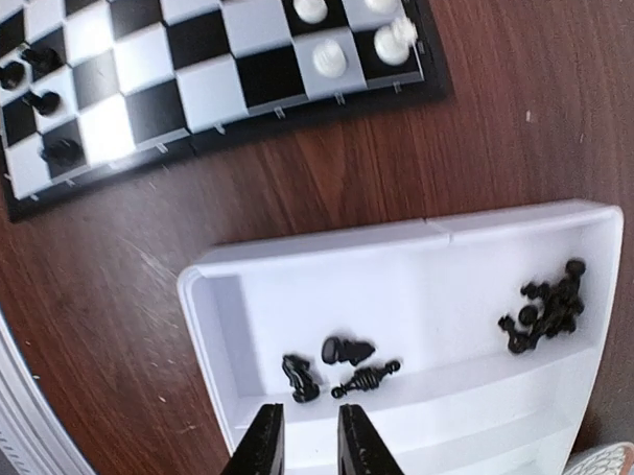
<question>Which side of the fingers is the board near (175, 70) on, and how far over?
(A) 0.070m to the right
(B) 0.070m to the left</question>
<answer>B</answer>
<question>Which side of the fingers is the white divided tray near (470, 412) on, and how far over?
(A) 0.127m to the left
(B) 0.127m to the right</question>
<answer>B</answer>
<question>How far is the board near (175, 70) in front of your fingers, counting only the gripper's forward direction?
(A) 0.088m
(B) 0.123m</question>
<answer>B</answer>
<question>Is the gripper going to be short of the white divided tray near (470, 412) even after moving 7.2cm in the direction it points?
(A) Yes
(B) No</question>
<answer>A</answer>
